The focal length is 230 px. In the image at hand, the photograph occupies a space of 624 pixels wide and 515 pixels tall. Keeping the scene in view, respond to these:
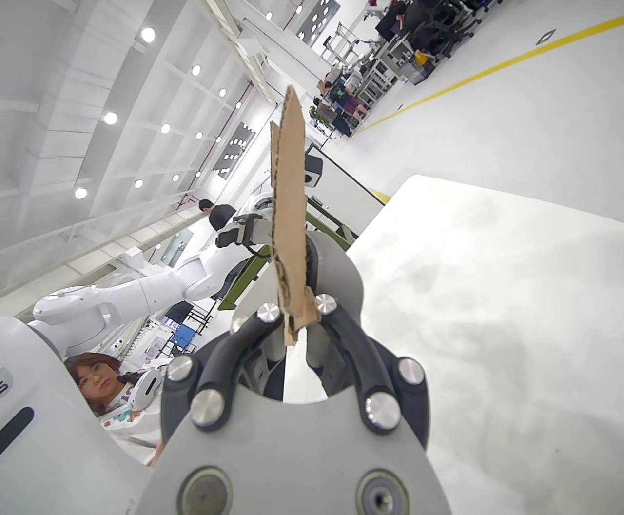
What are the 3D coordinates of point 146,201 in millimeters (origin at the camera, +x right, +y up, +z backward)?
(-4288, 1097, -6072)

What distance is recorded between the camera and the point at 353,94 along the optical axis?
13.785ft

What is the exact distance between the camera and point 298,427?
0.057 meters

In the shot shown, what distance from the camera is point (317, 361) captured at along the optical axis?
9.0cm

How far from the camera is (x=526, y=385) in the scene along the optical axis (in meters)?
0.193

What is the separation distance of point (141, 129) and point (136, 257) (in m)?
2.787

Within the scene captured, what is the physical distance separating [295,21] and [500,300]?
7.505 metres

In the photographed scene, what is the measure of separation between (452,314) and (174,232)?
703.2cm

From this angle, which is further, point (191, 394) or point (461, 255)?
point (461, 255)

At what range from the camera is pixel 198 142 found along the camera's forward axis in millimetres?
6417

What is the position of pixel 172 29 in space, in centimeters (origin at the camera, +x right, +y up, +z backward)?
(-236.7, 373.2, -380.8)

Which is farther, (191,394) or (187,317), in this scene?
(187,317)

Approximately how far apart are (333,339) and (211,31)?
260.34 inches

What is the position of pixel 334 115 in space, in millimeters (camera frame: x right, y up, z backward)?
(521, 2449, -4441)

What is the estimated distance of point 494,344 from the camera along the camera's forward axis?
0.238 metres

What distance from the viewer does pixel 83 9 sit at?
2561 mm

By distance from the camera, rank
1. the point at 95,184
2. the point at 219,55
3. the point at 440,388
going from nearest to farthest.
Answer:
the point at 440,388, the point at 95,184, the point at 219,55

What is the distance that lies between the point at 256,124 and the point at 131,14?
3.583m

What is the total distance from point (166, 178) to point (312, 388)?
7.200 meters

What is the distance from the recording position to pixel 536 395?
0.596 feet

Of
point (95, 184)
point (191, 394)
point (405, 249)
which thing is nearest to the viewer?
point (191, 394)

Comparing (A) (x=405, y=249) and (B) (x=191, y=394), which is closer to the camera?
(B) (x=191, y=394)

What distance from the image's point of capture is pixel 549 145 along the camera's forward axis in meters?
0.926
